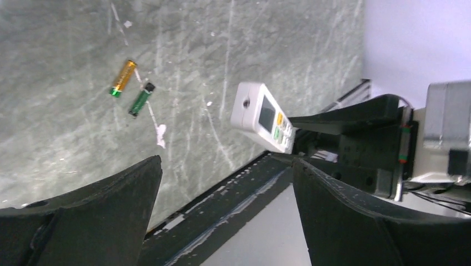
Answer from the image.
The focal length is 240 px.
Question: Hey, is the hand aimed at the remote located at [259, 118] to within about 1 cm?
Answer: no

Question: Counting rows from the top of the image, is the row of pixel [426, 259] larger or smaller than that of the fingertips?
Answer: larger

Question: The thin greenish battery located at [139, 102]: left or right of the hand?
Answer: left

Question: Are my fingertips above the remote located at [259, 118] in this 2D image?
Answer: no

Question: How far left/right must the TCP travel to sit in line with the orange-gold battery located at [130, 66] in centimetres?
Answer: left by 10.8

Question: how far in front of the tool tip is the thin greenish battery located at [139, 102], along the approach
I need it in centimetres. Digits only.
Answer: 11.9

